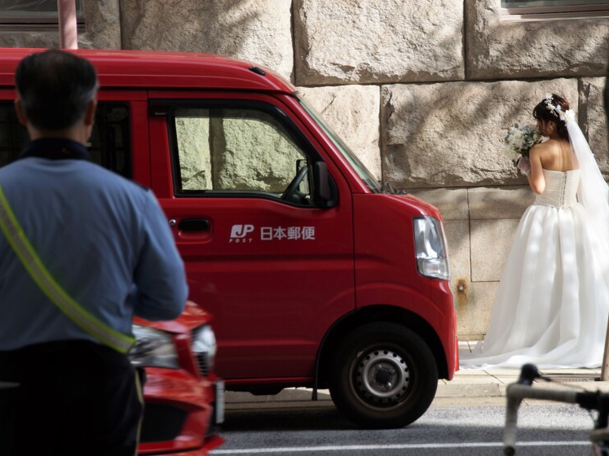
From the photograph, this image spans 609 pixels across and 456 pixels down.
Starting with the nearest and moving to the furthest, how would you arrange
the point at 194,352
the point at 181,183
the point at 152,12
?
1. the point at 194,352
2. the point at 181,183
3. the point at 152,12

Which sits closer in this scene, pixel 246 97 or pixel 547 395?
pixel 547 395

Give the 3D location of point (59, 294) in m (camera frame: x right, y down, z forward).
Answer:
(-0.54, 0.15, 5.18)

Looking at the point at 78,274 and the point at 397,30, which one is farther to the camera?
the point at 397,30

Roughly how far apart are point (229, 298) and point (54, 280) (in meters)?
8.38

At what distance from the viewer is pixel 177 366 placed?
1012 cm

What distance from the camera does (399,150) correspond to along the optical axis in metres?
22.0

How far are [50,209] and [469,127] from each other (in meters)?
16.9

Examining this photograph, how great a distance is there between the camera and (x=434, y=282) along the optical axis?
45.6ft

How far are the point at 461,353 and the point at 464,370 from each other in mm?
2033

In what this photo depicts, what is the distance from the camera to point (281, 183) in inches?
539

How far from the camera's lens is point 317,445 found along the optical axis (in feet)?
43.1

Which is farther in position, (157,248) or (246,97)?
(246,97)

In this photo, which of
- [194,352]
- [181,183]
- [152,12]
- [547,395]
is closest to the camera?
[547,395]

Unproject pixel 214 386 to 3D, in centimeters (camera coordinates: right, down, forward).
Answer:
(-40, 70, 1035)

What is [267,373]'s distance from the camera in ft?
45.1

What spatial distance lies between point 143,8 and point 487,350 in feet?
15.9

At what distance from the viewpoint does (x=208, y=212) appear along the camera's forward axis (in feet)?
44.1

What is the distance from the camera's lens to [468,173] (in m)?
22.0

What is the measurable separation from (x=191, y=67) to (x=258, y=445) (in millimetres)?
2221

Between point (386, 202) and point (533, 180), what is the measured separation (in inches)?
230

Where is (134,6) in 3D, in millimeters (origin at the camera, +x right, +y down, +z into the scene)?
(-1578, -2067, 21773)

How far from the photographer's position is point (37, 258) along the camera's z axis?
518cm
